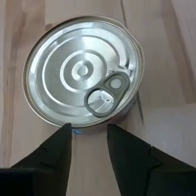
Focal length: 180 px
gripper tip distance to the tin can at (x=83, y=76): 4 cm
